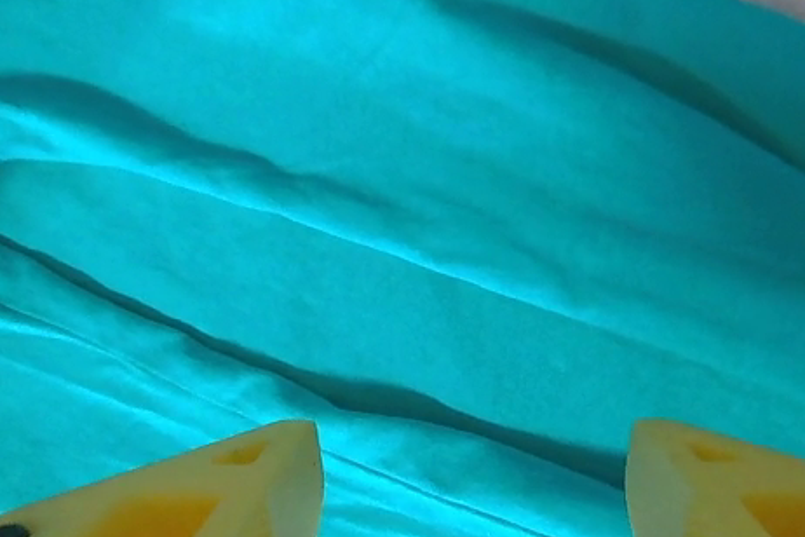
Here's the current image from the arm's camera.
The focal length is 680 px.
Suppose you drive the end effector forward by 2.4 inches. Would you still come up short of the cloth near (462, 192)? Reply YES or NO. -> YES
